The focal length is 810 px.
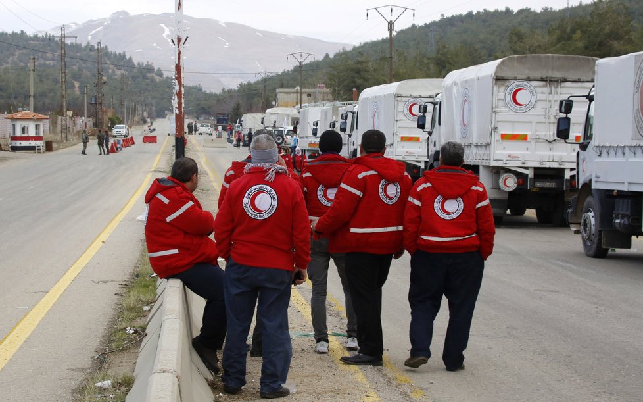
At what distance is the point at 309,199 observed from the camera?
285 inches

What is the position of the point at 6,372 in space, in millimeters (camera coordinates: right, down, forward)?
(-2609, 1423, 6707)

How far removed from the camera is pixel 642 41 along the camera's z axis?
176 ft

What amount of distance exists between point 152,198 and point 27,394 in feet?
5.86

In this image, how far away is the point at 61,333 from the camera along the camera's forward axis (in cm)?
811

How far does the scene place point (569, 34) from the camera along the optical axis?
6506 centimetres

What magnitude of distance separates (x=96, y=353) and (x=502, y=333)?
400 cm

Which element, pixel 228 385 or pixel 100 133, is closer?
pixel 228 385

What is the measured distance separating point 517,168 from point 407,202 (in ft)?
38.9

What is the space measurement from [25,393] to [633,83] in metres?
10.2

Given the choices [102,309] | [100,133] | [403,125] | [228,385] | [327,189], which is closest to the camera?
[228,385]

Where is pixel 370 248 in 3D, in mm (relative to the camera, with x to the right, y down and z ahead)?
(407, 393, 6715)

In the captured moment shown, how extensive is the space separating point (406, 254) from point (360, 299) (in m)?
7.42

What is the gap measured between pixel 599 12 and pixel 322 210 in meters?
60.1

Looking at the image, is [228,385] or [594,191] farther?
[594,191]

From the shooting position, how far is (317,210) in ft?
23.6

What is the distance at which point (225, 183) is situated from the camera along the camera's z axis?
7.86 meters

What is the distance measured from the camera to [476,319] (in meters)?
8.95

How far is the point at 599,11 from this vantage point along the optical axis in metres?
62.0

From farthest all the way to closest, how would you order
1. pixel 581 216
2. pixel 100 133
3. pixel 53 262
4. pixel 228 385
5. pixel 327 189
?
pixel 100 133 > pixel 581 216 > pixel 53 262 > pixel 327 189 > pixel 228 385

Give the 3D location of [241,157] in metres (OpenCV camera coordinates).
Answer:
(-4.85, -2.63, 49.09)

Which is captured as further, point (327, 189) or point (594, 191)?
point (594, 191)

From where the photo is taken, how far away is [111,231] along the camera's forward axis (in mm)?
16562
